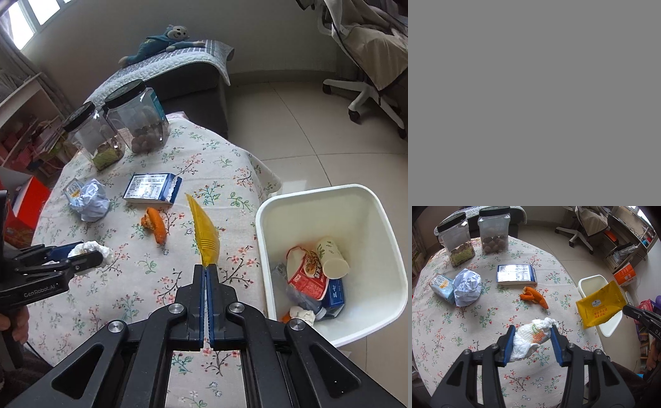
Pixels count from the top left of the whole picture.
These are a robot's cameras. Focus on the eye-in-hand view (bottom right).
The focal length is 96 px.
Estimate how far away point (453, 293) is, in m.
0.171
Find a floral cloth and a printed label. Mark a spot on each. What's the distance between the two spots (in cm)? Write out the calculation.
Floral cloth: at (458, 330), depth ≈ 16.5 cm
Printed label: at (516, 275), depth ≈ 22.9 cm
Difference in the image plane ≈ 18.4 cm
Depth difference = 22.9 − 16.5 = 6.4 cm
Distance = √(difference in the image plane² + depth difference²) = √(18.4² + 6.4²) = 19.5 cm
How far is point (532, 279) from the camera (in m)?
0.235
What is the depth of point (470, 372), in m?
0.046
